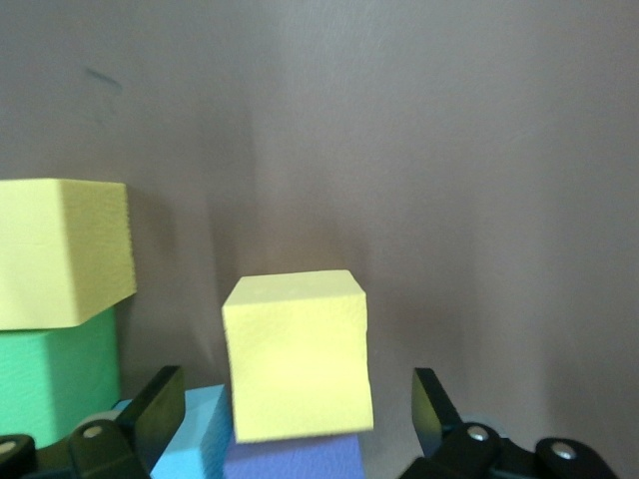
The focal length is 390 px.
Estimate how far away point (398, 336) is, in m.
0.228
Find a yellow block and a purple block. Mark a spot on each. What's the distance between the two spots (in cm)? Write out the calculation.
Yellow block: at (294, 326), depth ≈ 15.5 cm
Purple block: at (331, 456), depth ≈ 17.3 cm
Difference across the image ≈ 6.5 cm
Depth difference = 17.3 - 15.5 = 1.8 cm
Total distance = √(difference across the image² + depth difference²) = √(6.5² + 1.8²) = 6.7 cm
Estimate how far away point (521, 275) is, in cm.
22.9
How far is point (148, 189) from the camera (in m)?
0.209
